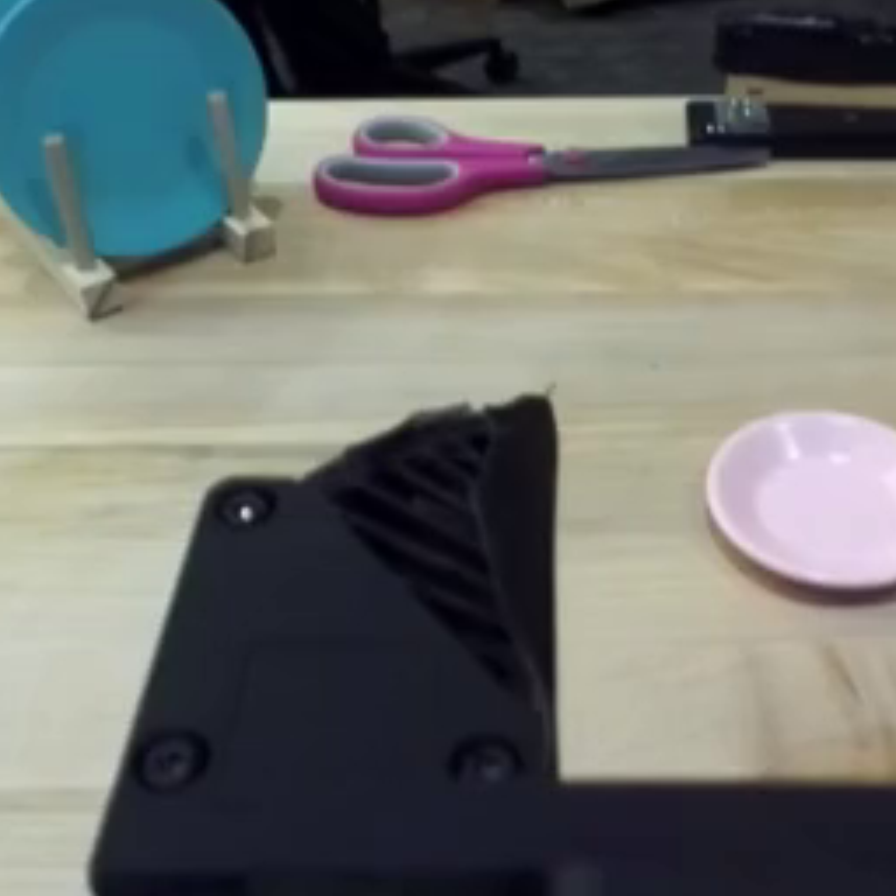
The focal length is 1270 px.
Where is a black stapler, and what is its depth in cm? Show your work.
Pixel: (845, 89)
Endpoints: (881, 155), (885, 26)
Size in the image = sqrt((885 - 881)**2 + (155 - 26)**2) = 129 px
Real size ~ 6.0 cm
Depth = focal length * real size / size in the image = 1270 * 6.0 / 129 = 59.1 cm
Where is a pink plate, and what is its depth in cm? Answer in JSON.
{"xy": [831, 491], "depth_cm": 41.6}
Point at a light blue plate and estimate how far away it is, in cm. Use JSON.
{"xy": [106, 54], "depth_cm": 48.6}
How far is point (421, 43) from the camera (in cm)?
280.3
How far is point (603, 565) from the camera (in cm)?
39.7
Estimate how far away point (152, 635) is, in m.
0.376
